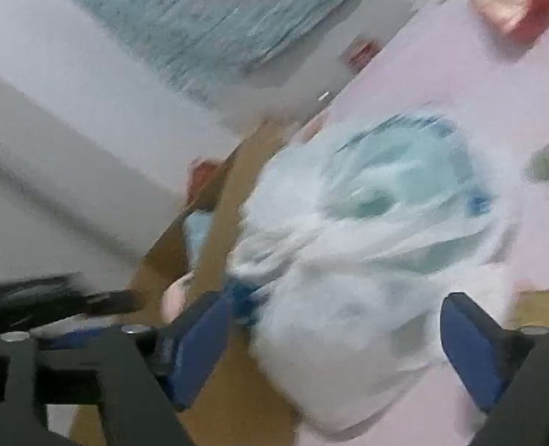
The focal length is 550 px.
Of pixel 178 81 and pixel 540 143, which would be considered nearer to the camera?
pixel 540 143

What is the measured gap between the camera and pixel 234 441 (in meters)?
0.38

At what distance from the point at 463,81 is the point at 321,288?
28.1 centimetres

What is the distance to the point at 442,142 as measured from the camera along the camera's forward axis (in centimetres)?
35.0

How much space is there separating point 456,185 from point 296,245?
0.11 meters

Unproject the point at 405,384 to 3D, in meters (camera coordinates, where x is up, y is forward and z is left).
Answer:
(-0.107, 0.345, -0.084)

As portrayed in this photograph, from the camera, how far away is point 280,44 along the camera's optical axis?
6.598 ft

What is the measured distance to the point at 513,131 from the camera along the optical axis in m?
0.39

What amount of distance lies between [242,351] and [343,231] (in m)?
0.14

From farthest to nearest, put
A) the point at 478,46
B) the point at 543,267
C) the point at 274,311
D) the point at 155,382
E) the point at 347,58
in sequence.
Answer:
1. the point at 347,58
2. the point at 478,46
3. the point at 274,311
4. the point at 543,267
5. the point at 155,382

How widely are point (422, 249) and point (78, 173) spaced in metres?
1.91

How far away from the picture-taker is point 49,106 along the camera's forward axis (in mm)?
1914

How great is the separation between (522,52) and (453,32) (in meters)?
0.18

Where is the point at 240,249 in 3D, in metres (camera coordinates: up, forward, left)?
(-0.020, 0.425, 0.026)

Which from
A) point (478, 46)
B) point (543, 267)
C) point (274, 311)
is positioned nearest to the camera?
point (543, 267)

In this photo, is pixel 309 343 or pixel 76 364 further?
pixel 309 343

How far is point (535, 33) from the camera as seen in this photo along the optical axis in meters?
0.41

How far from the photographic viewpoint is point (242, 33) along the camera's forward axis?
6.594 ft

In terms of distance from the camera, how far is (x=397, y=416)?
0.34 m

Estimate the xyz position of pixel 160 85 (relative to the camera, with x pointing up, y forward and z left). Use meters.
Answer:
(0.573, 2.257, 0.488)

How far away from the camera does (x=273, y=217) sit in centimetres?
40.4

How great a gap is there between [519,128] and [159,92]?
2.03m

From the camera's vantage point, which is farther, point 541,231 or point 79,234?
point 79,234
